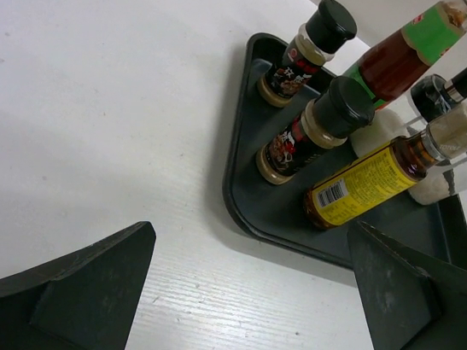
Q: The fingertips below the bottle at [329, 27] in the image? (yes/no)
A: Yes.
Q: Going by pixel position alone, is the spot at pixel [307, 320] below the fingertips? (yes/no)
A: Yes.
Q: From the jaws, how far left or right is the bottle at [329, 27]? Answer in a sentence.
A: Measured sideways from the fingers, the position of the bottle at [329, 27] is 6.2 cm to the right.
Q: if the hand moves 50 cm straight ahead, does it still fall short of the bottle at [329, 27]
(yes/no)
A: no
